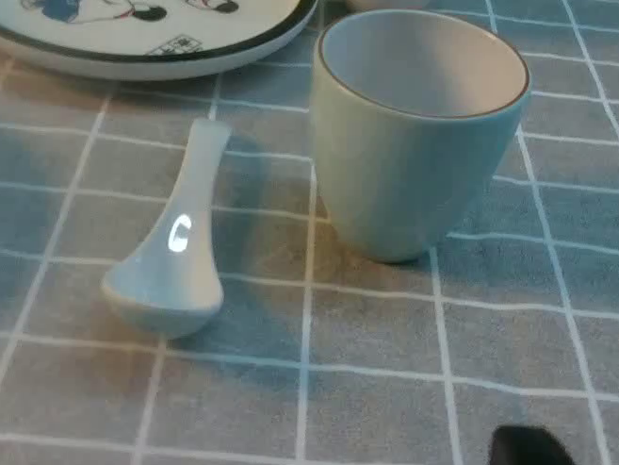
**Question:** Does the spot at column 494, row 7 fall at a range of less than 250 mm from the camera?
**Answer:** No.

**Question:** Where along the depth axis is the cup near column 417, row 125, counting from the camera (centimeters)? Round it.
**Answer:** 28 cm.

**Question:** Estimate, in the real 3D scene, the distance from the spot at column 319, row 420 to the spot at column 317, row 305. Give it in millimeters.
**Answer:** 52 mm.

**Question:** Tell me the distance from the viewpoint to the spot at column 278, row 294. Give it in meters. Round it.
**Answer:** 0.31 m.

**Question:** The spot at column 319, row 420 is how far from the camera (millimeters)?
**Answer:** 274 mm.

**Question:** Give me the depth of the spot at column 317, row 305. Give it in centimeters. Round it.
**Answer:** 31 cm.

